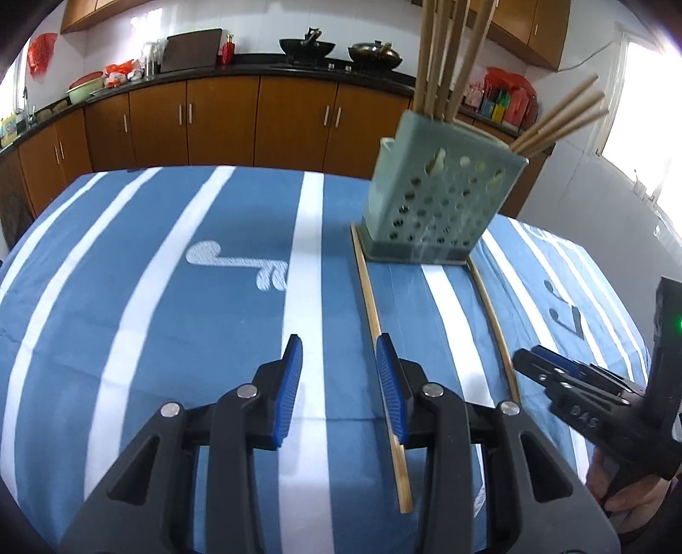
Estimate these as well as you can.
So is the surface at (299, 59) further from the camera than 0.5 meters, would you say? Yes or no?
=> yes
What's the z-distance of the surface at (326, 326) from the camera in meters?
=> 0.189 meters
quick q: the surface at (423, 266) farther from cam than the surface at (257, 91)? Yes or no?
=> no
